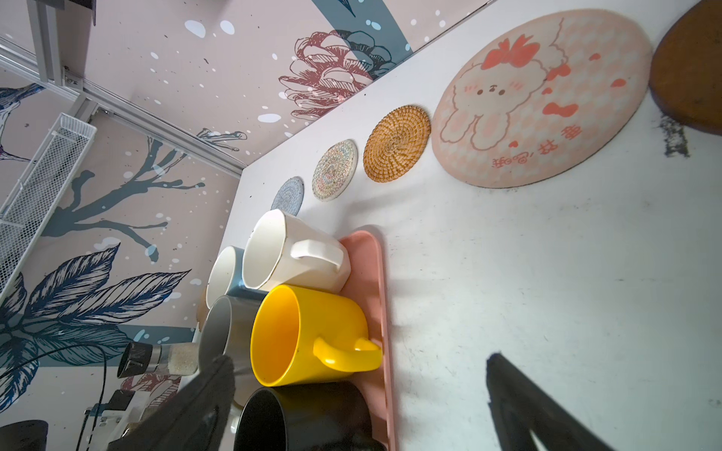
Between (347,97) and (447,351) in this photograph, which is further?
(347,97)

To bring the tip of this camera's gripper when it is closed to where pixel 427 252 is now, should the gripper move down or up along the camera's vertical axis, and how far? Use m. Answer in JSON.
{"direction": "up", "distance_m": 0.020}

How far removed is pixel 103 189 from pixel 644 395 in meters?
0.912

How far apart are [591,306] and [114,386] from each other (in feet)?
2.849

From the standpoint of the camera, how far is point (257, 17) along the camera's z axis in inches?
16.47

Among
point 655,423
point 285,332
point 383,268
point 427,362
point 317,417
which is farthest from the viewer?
point 383,268

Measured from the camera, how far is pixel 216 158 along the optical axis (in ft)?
2.542

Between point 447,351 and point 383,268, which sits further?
point 383,268

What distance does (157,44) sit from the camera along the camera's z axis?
484 millimetres

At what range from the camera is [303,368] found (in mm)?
210

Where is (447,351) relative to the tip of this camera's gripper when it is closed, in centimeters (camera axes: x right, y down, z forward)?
(7.8, 5.7, 12.8)

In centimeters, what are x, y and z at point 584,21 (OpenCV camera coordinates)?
(20.4, -17.0, 22.9)

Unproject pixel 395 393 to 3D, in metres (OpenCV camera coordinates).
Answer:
(0.034, 0.154, 0.242)

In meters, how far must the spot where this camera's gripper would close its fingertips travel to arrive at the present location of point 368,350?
0.132

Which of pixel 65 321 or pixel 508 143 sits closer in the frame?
pixel 508 143

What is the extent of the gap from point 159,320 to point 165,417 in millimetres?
764

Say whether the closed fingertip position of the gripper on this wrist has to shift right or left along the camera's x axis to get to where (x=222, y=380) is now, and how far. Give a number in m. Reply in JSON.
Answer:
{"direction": "left", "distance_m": 0.046}

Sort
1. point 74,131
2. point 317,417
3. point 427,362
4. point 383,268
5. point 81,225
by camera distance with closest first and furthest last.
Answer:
point 317,417
point 427,362
point 383,268
point 74,131
point 81,225

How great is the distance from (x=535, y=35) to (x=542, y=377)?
29.6cm

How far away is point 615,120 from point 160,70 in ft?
2.443

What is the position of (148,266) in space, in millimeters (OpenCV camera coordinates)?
(-539, 106, 643)

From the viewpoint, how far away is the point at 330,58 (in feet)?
1.506

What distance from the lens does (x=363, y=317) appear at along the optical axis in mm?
280

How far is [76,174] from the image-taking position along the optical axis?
572mm

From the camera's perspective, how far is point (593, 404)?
15.6 cm

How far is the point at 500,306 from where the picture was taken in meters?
0.206

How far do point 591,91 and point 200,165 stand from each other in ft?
2.852
